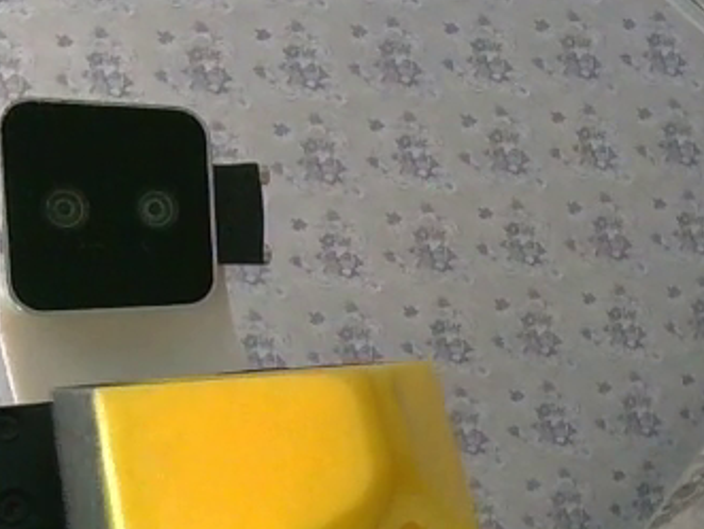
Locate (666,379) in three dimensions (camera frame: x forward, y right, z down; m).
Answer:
(0.775, 0.298, 0.109)

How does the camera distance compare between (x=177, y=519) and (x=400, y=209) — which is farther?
(x=400, y=209)

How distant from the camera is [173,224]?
6.22 inches

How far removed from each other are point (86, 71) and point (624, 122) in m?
0.487

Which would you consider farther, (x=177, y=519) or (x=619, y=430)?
(x=619, y=430)

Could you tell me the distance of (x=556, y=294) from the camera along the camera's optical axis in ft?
2.522

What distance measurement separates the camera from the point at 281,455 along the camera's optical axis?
84 mm

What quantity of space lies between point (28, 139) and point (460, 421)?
64.5 centimetres

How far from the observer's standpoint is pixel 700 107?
0.797m

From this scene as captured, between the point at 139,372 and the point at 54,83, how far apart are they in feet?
2.089

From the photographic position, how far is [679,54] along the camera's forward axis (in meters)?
0.798

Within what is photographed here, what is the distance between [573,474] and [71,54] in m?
0.585

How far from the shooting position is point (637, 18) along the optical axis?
79.5cm

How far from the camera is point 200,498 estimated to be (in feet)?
0.279

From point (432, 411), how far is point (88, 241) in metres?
0.086

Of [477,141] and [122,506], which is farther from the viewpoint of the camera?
[477,141]

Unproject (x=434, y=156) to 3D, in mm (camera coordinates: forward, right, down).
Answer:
(764, 75, -97)

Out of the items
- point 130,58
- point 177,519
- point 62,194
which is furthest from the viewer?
point 130,58

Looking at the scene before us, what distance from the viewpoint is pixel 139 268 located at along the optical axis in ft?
0.508

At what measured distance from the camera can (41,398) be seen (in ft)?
0.484

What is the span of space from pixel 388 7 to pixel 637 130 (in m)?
0.258

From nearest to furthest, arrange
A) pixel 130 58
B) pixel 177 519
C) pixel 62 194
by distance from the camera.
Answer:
pixel 177 519
pixel 62 194
pixel 130 58

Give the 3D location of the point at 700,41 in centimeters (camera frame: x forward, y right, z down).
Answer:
(80.1, 33.1, -21.0)
